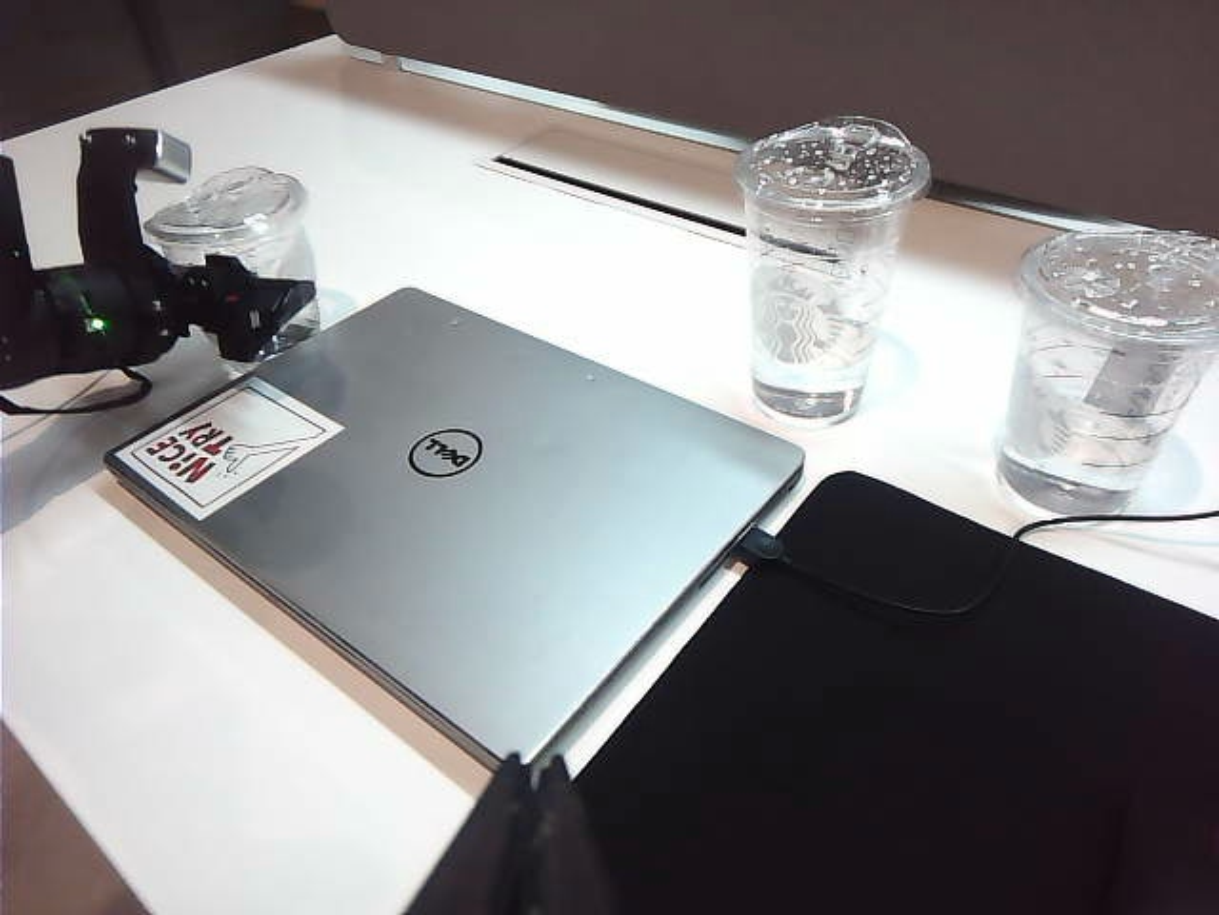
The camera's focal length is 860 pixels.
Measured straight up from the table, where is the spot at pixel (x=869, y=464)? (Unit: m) 0.000
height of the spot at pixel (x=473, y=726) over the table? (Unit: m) 0.016
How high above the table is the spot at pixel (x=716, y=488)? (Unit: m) 0.019
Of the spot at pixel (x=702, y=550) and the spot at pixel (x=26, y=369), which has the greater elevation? spot at pixel (x=26, y=369)
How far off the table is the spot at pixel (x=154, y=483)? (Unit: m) 0.016
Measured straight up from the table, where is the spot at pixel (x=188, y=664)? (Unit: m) 0.000
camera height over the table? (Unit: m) 0.318
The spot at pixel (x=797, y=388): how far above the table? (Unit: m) 0.026
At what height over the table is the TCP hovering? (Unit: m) 0.228
